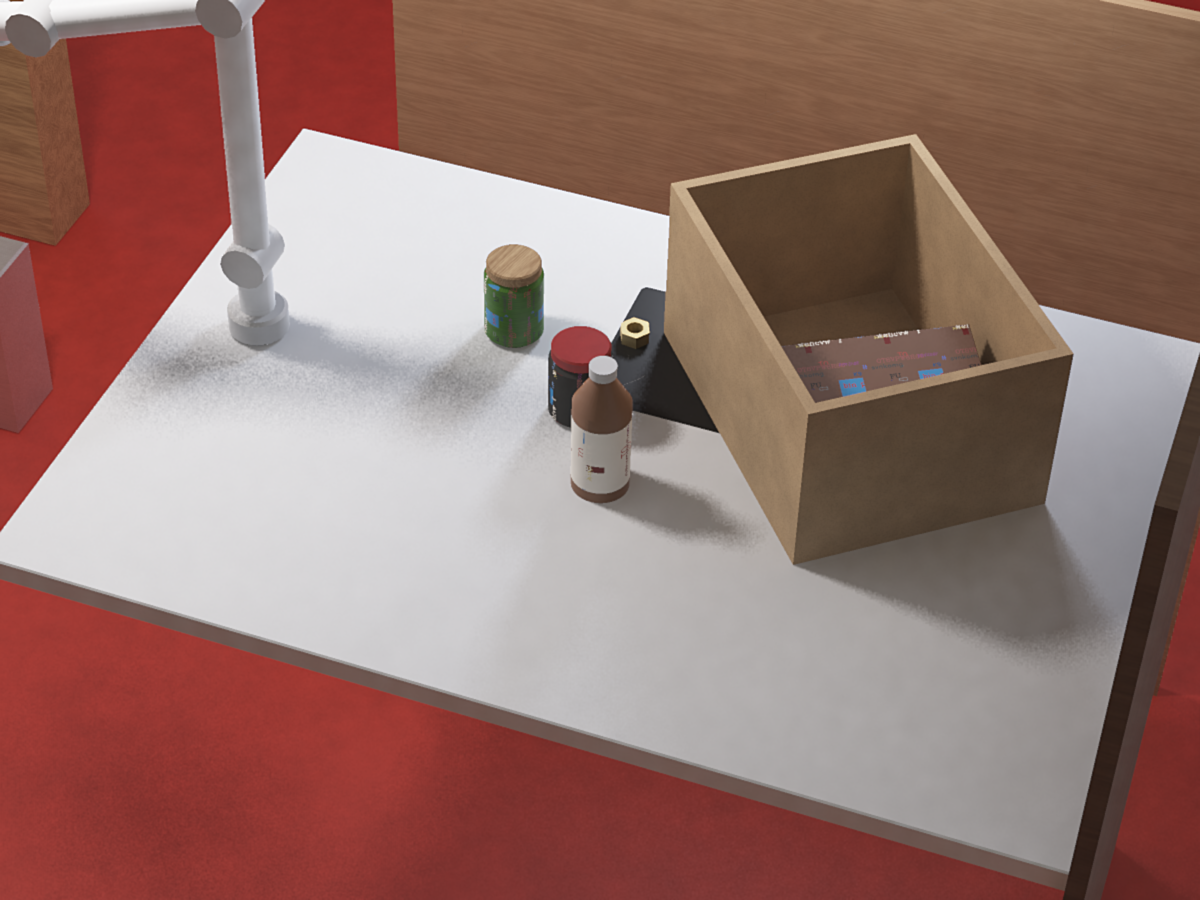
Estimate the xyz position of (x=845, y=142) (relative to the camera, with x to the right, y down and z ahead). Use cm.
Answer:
(32.5, -40.7, 346.5)

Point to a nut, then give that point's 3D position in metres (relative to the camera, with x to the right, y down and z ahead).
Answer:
(634, 333), at (0.040, -0.136, 3.048)

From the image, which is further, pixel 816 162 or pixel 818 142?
pixel 818 142

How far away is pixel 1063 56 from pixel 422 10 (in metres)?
0.88

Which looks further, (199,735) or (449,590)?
(199,735)

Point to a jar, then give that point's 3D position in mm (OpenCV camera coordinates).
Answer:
(513, 296), at (-99, -175, 2990)

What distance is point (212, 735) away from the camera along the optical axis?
384.7 cm

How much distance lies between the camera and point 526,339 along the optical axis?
304.0 centimetres

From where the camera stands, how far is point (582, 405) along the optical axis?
9.151ft

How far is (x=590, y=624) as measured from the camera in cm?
273.7

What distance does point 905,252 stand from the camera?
3.07m

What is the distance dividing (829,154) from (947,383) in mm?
397

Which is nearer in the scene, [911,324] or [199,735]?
[911,324]

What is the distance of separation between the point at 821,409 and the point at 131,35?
9.312 feet

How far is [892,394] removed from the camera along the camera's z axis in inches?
105.41

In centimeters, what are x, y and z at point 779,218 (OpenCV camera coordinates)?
(20.6, -26.5, 299.9)

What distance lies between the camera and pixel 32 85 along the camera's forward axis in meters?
4.43

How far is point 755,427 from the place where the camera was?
282.5 cm

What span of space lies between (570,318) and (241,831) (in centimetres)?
105.2
